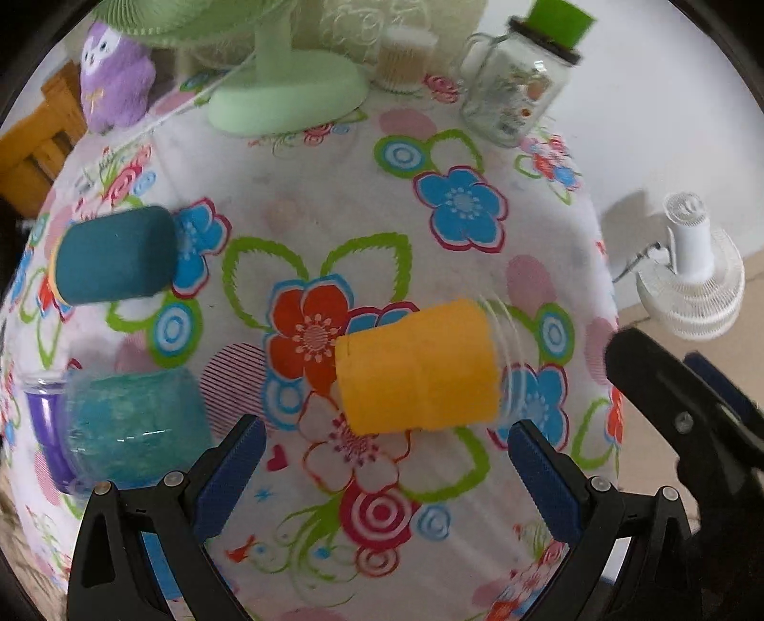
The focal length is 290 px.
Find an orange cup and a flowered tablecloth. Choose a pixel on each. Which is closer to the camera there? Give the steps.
Orange cup: at (416, 366), depth ≈ 12.4 cm
Flowered tablecloth: at (334, 215), depth ≈ 19.6 cm
Compare the depths: 12.4 < 19.6
Closer: orange cup
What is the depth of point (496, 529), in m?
0.167
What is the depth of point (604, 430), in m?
0.199
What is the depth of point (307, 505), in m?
0.154
